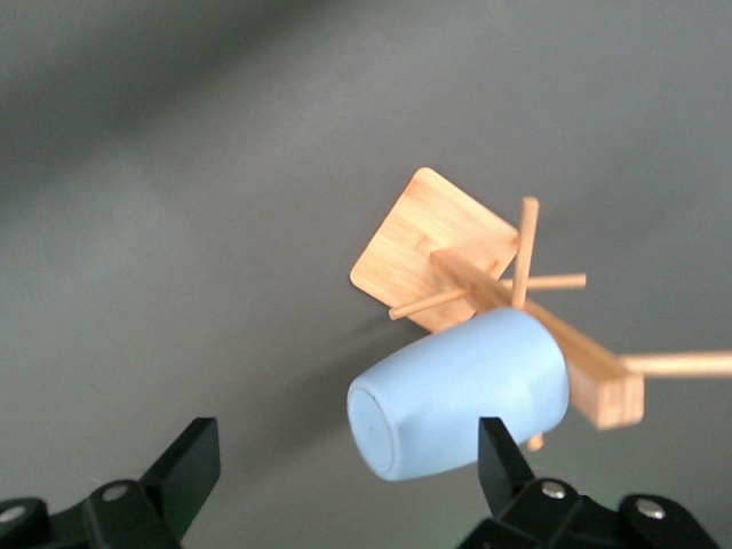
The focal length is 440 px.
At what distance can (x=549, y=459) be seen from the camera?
0.612 m

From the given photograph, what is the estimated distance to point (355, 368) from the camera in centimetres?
55.0

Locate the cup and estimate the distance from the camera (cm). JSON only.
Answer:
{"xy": [460, 394], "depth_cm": 21.3}

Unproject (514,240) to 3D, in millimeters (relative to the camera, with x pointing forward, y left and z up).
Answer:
(519, -170, 42)

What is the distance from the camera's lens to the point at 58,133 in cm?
45.5

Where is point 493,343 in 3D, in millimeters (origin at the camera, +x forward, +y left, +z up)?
(234, -66, -36)

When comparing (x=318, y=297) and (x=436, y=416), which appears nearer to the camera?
(x=436, y=416)

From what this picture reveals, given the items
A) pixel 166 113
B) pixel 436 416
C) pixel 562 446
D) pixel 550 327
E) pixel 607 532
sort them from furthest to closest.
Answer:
pixel 562 446
pixel 166 113
pixel 550 327
pixel 436 416
pixel 607 532

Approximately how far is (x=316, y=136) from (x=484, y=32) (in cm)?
21.4

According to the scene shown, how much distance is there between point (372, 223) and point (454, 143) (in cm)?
12.9

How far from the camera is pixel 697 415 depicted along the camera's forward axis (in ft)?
2.048

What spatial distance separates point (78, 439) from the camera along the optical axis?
0.536 m

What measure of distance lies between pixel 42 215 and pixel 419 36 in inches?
17.62

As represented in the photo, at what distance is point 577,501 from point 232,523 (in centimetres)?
60.5

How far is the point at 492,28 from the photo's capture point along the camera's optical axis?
475 mm

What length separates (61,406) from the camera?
1.719 feet

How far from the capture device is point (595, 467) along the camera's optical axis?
0.624m

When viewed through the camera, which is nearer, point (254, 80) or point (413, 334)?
point (254, 80)
